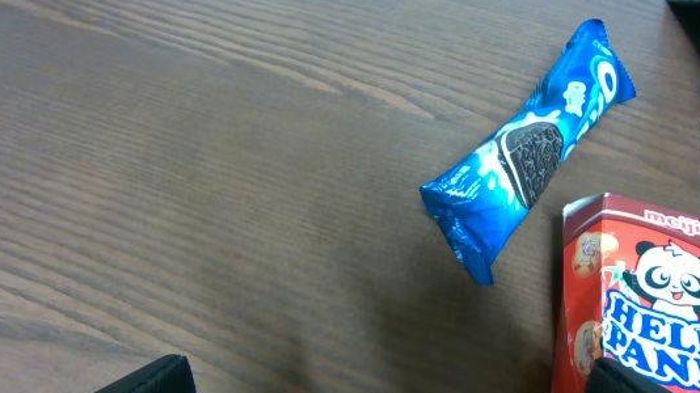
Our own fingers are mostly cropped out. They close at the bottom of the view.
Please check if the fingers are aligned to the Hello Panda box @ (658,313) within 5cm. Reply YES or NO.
NO
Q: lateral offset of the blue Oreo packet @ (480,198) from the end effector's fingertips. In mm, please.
41mm right
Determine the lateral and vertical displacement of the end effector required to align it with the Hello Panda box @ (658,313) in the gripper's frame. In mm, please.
102mm right, 25mm down
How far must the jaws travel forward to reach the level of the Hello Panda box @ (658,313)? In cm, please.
roughly 5.7cm
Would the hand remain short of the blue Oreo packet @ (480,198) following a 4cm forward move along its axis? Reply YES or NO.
YES
